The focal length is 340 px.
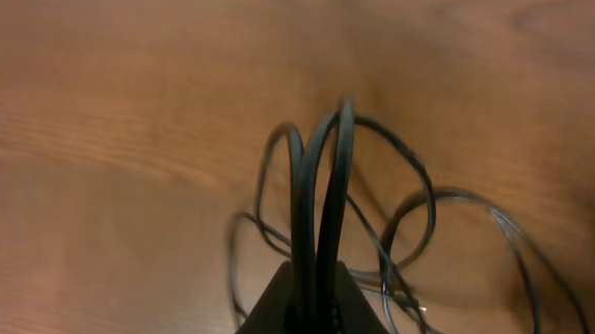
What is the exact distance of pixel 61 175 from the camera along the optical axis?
0.38m

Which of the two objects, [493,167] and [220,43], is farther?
[220,43]

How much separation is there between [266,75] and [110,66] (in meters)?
0.19

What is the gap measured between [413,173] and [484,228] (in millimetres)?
88

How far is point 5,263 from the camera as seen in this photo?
0.36 meters

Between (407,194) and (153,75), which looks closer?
(407,194)

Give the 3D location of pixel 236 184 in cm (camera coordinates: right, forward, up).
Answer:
(-6.4, 36.0, -1.8)

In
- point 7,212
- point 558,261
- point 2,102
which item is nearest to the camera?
point 558,261

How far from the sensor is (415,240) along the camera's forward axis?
13.14 inches

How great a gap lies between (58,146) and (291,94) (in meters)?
0.27

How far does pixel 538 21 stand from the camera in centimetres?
38.2

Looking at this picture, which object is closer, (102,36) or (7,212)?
(7,212)

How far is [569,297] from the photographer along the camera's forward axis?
12.24 inches

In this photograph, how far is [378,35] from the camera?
0.39 m

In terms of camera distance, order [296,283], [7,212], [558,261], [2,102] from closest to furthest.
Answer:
[296,283] → [558,261] → [7,212] → [2,102]

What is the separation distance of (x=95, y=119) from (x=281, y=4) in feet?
0.84

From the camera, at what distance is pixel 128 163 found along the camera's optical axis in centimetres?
37.4

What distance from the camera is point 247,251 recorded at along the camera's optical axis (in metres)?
0.34

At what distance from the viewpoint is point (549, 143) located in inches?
13.65

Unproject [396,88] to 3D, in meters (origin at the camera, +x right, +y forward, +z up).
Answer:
(0.111, 0.374, 0.088)

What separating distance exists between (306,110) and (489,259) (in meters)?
0.24

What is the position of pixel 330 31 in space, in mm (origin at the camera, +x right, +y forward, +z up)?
(40, 397, 161)

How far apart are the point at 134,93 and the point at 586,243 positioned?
0.51 m
